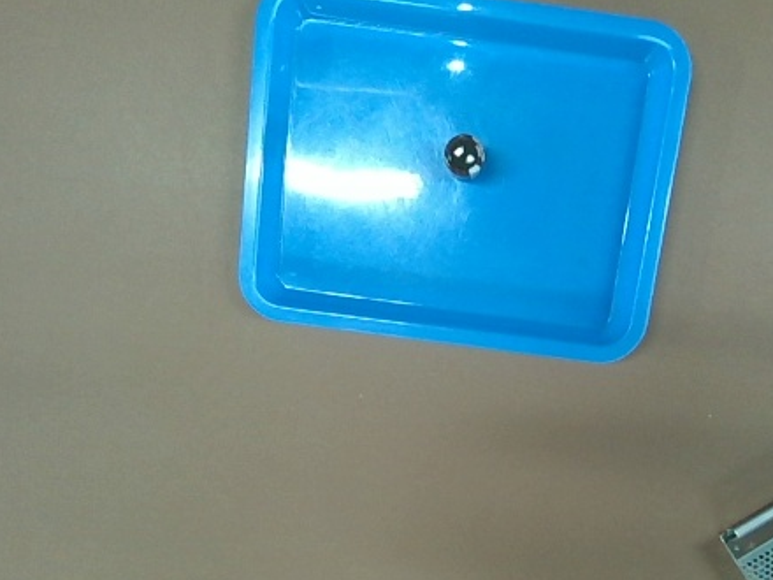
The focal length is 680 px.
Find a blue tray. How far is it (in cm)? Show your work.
Pixel: (527, 255)
Opposite edges: (248, 141), (668, 197)
Size in pixels = √((668 - 248)² + (197 - 141)²) = 424 px
Real size ≈ 33.2 cm
Depth = focal length × real size / size in pixels = 680 × 33.2 / 424 = 53.2 cm
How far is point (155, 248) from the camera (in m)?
0.57
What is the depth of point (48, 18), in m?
0.54
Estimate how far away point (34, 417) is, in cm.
59.7
